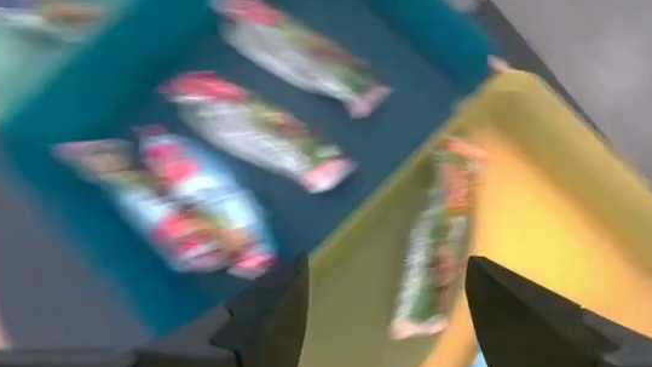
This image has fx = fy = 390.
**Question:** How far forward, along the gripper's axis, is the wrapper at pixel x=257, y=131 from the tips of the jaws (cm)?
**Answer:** roughly 17.4 centimeters

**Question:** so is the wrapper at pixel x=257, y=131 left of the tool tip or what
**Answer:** yes

